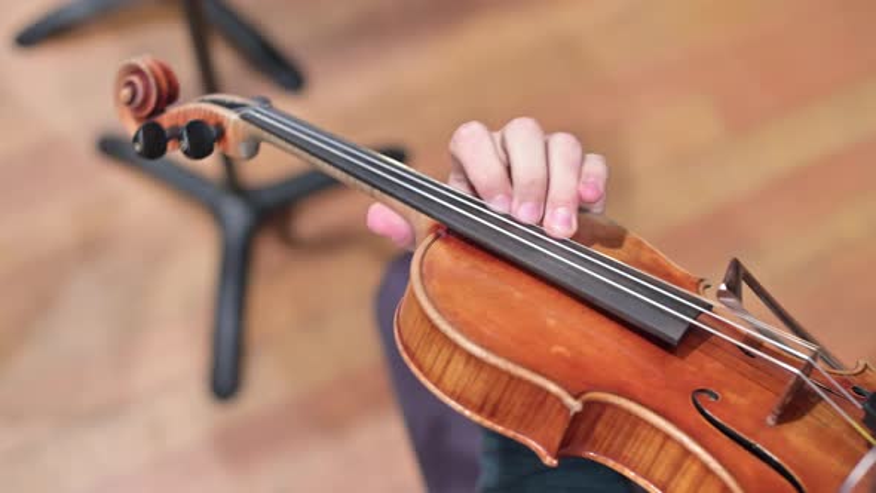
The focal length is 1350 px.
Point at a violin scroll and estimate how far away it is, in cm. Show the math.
Position in the image: (178, 121)
Endpoints: (115, 88), (257, 149)
Size in the image = sqrt((257 - 115)**2 + (149 - 88)**2) = 155 px
Physical size ~ 9.3 cm
Distance from the camera = focal length * physical size / size in the image = 1350 * 9.3 / 155 = 81.0 cm
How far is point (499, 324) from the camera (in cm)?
67.9
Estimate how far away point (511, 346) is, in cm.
67.1
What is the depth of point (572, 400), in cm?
65.6
